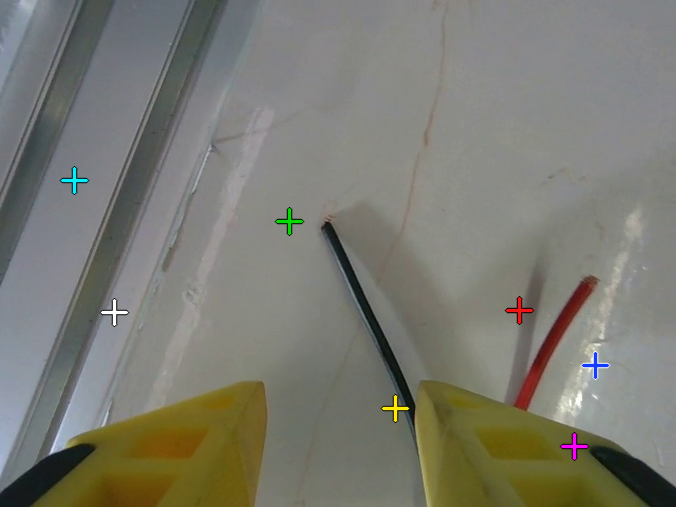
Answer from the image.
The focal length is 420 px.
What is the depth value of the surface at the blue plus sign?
Estimated at 4.2in.
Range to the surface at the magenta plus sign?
Looks like 2.5in.
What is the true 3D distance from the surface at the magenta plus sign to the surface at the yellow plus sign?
Around 1.9in.
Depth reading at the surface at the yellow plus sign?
That's 4.2in.
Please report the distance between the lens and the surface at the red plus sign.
4.2in, roughly.
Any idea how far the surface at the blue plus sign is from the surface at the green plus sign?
3.4in
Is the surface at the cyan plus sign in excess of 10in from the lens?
No
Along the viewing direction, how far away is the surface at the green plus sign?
Roughly 4.3in.
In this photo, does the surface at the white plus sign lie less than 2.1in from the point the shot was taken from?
No
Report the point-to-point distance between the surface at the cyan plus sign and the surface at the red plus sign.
roughly 4.9in
